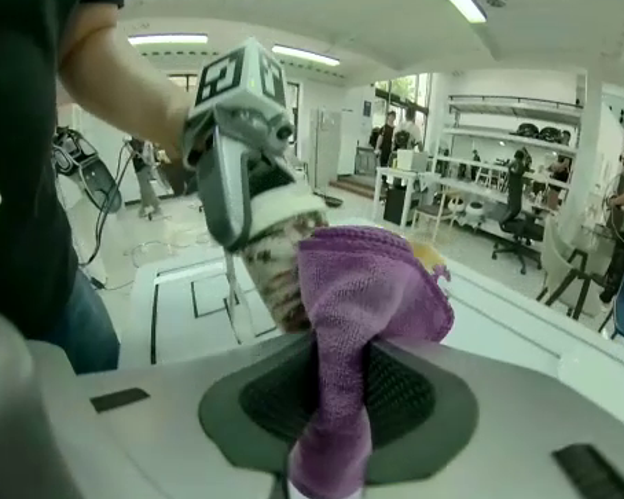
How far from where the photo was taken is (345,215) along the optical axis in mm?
3492

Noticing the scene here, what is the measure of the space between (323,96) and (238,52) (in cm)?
615.9

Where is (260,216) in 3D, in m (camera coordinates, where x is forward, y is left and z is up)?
(0.152, 0.038, 0.024)

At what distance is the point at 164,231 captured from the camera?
9.449 feet

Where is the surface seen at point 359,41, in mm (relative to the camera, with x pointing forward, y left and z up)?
(2680, -760, 3794)

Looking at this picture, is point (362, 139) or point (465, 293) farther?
point (362, 139)

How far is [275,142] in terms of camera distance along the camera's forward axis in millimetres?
197

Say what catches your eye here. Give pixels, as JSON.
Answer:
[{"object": "purple cloth", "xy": [356, 318]}]

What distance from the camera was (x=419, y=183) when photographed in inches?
101.91

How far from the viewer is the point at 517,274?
65.93 inches

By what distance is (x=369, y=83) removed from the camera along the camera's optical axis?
4.119 meters

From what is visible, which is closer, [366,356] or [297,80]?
[366,356]

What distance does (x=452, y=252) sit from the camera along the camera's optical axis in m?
2.251

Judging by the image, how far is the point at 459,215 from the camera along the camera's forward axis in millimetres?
2826

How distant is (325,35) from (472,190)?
3.575 m

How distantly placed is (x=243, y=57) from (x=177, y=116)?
92 mm

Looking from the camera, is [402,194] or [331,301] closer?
[331,301]

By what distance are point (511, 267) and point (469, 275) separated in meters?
2.464
